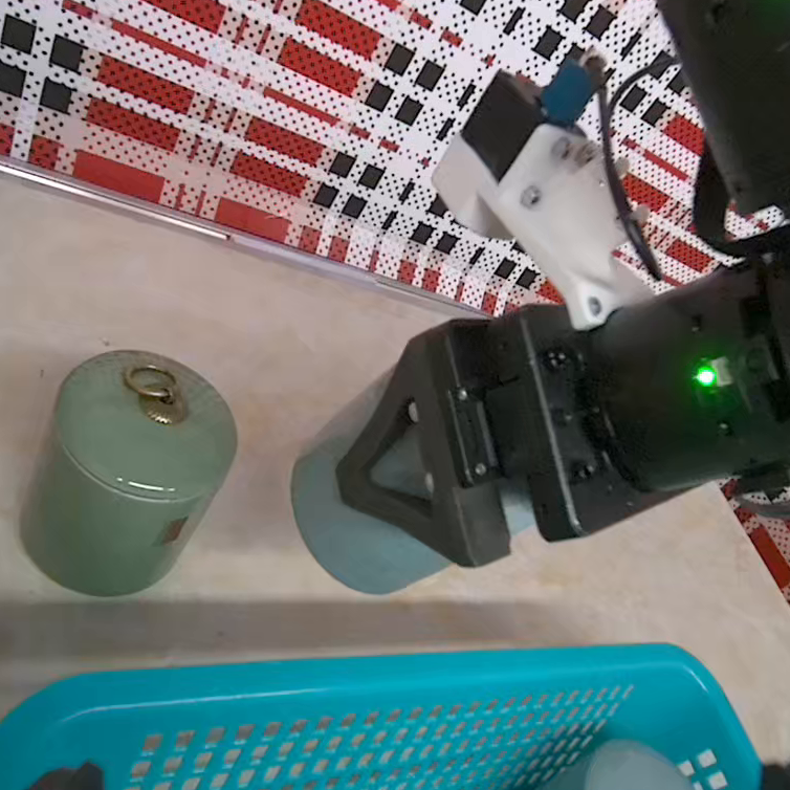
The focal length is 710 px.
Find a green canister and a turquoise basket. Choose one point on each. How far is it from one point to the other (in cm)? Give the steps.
Green canister: at (138, 440), depth ≈ 30.8 cm
Turquoise basket: at (306, 785), depth ≈ 29.3 cm
Offset across the image ≈ 15.3 cm
Depth offset = 30.8 - 29.3 = 1.5 cm
Distance = √(offset across the image² + depth offset²) = √(15.3² + 1.5²) = 15.4 cm
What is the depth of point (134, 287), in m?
0.498
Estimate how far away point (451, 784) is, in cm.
35.1
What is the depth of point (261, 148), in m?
0.606
